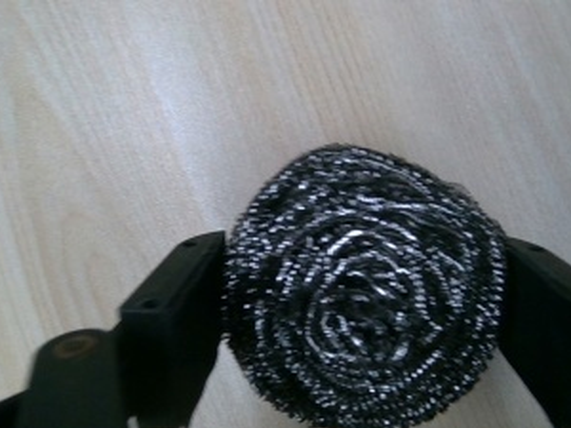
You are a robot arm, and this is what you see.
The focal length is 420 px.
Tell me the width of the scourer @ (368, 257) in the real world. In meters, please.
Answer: Approx. 0.048 m
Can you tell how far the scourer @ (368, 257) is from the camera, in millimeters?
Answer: Approx. 63 mm
